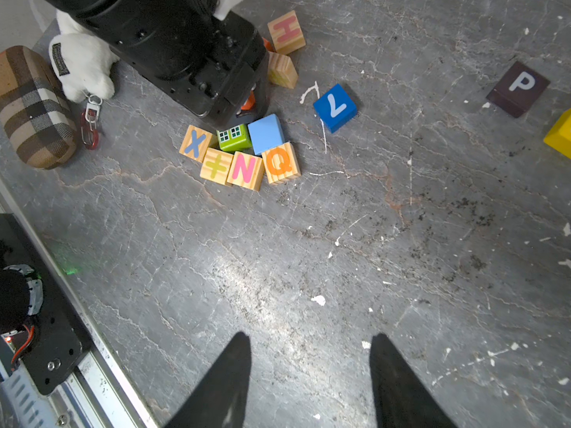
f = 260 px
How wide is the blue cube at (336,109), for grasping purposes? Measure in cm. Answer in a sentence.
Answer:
The physical width of the blue cube at (336,109) comes out to 3.1 centimeters.
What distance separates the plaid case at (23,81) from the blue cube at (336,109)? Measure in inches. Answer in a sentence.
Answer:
The distance separating the plaid case at (23,81) and the blue cube at (336,109) is roughly 14.2 inches.
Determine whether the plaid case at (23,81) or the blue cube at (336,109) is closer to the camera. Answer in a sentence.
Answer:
The nearer to the camera, of the plaid case at (23,81) and the blue cube at (336,109), is the blue cube.
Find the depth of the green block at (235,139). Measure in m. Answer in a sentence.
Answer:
From the lens, the green block at (235,139) is about 0.250 meters away.
